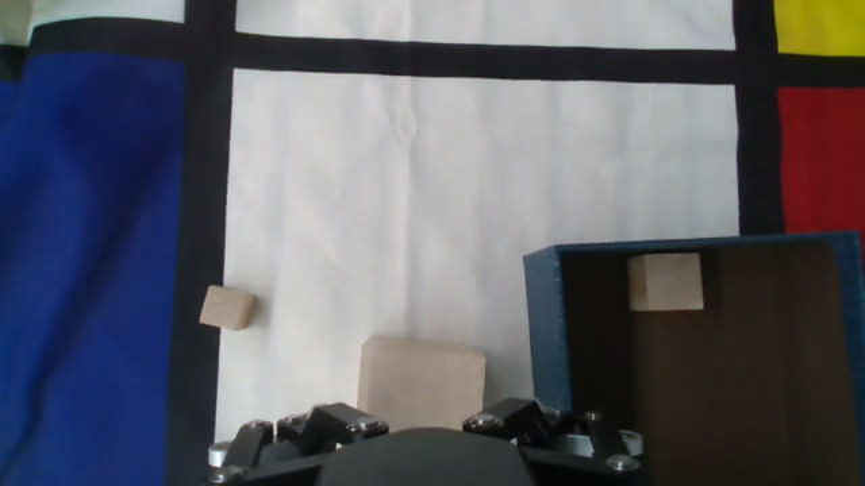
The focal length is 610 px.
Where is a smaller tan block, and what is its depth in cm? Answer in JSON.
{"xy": [226, 308], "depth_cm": 32.0}
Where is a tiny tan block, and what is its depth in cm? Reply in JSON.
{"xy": [665, 276], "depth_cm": 32.0}
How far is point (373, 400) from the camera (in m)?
0.28
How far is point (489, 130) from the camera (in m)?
0.35
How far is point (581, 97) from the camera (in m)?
0.36
